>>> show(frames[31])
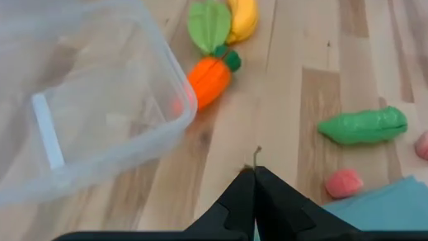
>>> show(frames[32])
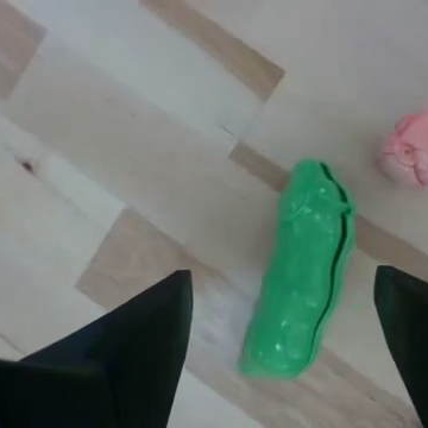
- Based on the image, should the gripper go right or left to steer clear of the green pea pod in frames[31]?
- Left.
